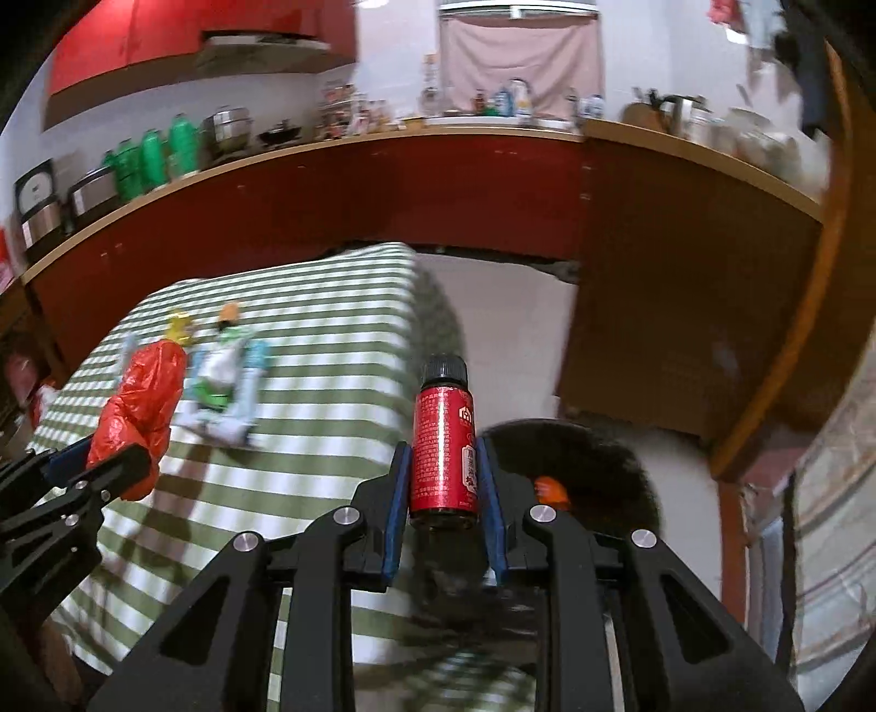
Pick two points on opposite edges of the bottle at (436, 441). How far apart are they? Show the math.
Physical size: about 2.1 cm
Edge pixels: (413, 441), (474, 441)
Apparent size = 474 - 413 = 61 px
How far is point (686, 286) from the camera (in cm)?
55.0
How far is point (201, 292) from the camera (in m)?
0.39
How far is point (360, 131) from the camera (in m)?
1.82
